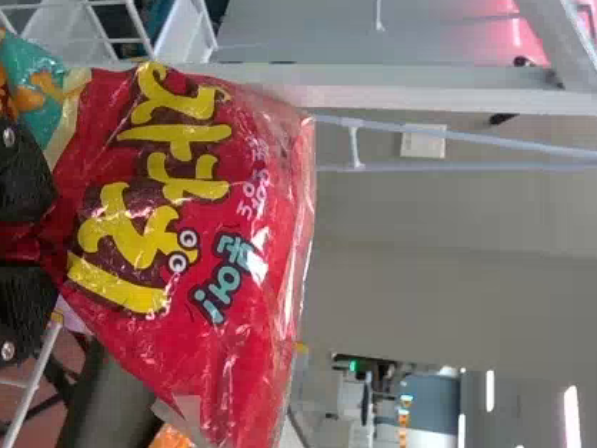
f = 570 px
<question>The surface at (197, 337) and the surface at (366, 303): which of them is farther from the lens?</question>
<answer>The surface at (366, 303), I'd say.</answer>
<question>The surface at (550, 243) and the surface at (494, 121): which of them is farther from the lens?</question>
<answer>The surface at (494, 121), I'd say.</answer>
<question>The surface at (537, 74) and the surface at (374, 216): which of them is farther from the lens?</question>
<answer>The surface at (374, 216), I'd say.</answer>
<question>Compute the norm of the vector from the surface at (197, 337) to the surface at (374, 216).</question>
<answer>Estimated: 1.34 m.</answer>
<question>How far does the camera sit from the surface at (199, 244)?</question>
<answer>Somewhere near 0.15 m.</answer>
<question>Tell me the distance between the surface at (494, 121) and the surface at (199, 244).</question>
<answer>Approximately 1.54 m.</answer>
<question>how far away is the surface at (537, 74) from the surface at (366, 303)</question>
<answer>My estimate is 1.42 m.</answer>
